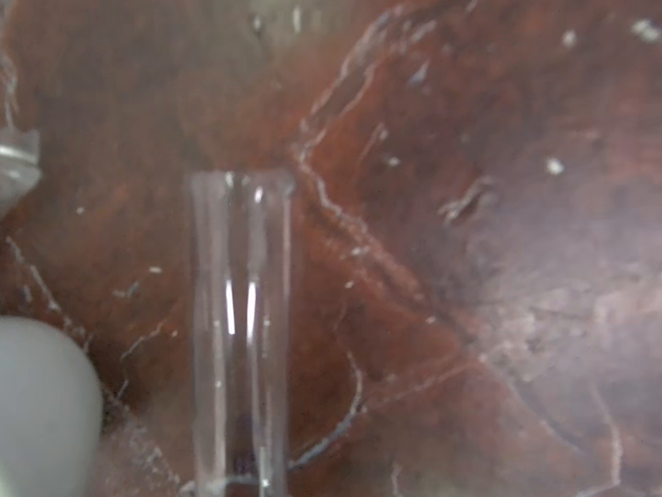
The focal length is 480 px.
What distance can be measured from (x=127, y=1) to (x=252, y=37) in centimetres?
2.0

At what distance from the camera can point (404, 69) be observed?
0.074 metres

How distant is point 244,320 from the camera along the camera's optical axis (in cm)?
8.1

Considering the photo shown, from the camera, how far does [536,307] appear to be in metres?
0.082

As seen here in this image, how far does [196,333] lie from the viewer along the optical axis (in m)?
0.082

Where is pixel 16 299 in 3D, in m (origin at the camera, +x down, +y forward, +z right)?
(0.009, 0.082, -0.059)

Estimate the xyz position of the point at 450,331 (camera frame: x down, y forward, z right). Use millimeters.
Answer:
(13, 83, 19)

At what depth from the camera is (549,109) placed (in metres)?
0.075

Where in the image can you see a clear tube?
(240,341)

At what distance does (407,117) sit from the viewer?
0.075 metres

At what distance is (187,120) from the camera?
7.5 centimetres

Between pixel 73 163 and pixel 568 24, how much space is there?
0.247 feet

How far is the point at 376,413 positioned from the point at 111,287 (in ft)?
0.169

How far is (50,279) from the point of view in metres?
0.081
